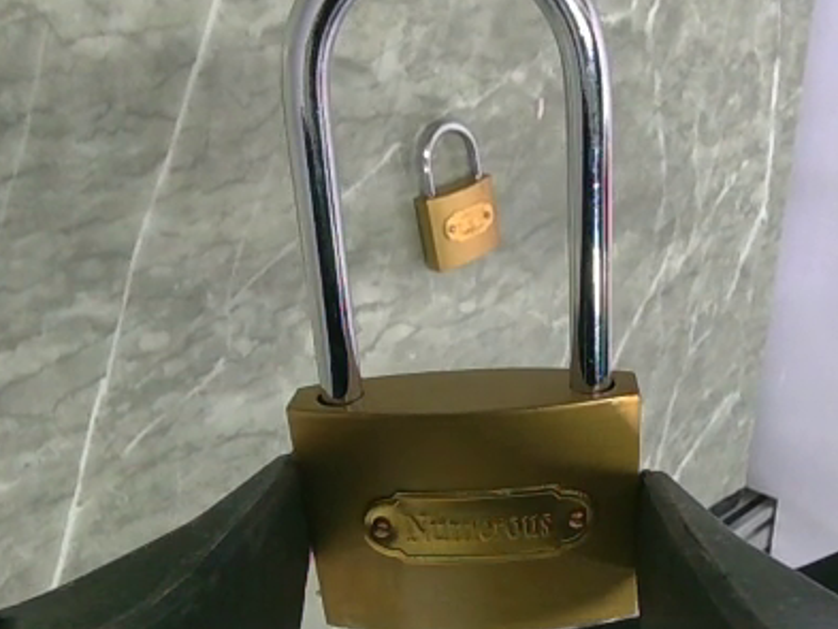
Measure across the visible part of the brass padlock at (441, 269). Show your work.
Real size ≈ 4.6 cm
Edge pixels: (308, 271), (608, 267)
Size in pixels = sqrt((608 - 308)^2 + (271 - 267)^2) = 300 px
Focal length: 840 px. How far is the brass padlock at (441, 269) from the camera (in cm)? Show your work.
Depth = focal length * real size / size in pixels = 840 * 4.6 / 300 = 12.9 cm
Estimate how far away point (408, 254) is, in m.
0.34
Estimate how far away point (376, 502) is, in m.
0.14
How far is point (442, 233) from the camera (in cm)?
33.9
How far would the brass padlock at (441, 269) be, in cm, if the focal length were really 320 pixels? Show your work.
Depth = focal length * real size / size in pixels = 320 * 4.6 / 300 = 4.9 cm
